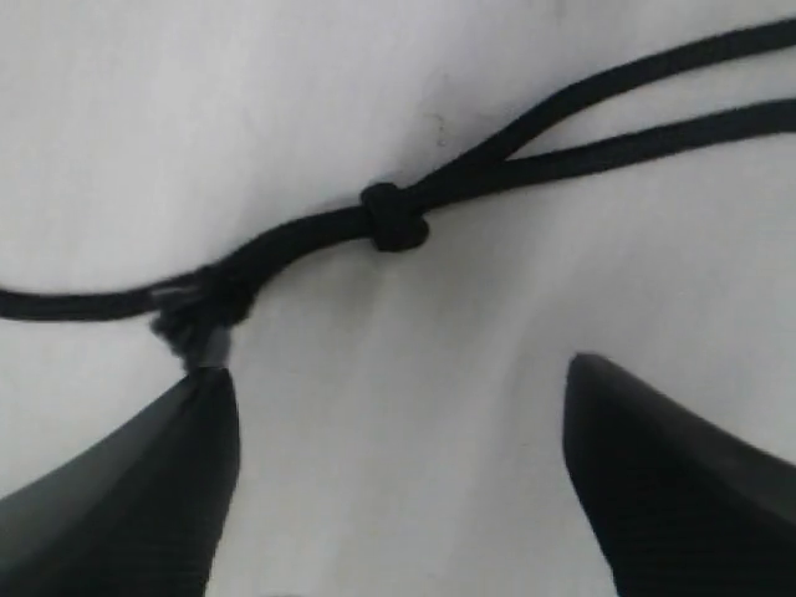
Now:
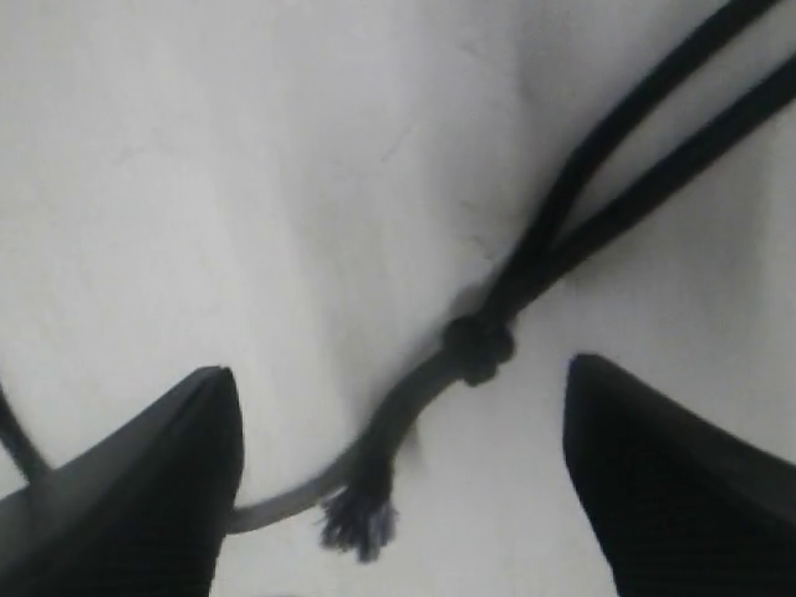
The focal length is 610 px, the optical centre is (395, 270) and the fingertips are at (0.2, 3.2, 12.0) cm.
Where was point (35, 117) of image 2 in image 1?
out of view
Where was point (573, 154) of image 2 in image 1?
[568, 88]
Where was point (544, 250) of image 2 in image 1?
[497, 160]
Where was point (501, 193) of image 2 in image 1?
[488, 92]
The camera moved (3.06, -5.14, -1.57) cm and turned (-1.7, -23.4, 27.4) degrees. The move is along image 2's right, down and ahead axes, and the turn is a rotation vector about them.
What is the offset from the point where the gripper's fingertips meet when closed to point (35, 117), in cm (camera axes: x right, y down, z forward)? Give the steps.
Same point in image 1: out of view, so can't triangulate
Estimated depth ≈ 17.8 cm
Right of the camera = (x - centre x) · depth / focal length = (35 - 395) · 17.8 / 610 = -10.5 cm
Down from the camera = (y - centre y) · depth / focal length = (117 - 270) · 17.8 / 610 = -4.5 cm
From the fingertips = (right, down, depth) - fingertips = (-10.5, -4.5, 17.8) - (0.2, 3.2, 12.0) = (-10.7, -7.7, 5.8) cm
Between the fingers? no
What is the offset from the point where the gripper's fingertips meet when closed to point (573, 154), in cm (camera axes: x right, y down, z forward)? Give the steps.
Same point in image 1: (568, 88)
Lens distortion: small
With the camera's turn undone = (568, 88) rotated by (1.7, 23.4, -27.4) degrees = (740, -107)
Parallax in y = -107 - 154 = -261 px
Pixels from centre = -107 - 270 = -377 px
Depth = (focal length · move down - pixels from centre · move ahead) / parallax = (610 · (-5.14) - (-377) · (-1.57)) / (-261) = (-3135.4 - 591.89) / (-261) = -3727.29 / (-261) = 14.3 cm
Right of the camera = (x - centre x) · depth / focal length = (573 - 395) · 14.3 / 610 = 4.2 cm
Down from the camera = (y - centre y) · depth / focal length = (154 - 270) · 14.3 / 610 = -2.7 cm
From the fingertips = (right, down, depth) - fingertips = (4.2, -2.7, 14.3) - (0.2, 3.2, 12.0) = (4.0, -5.9, 2.3) cm
Between the fingers? no
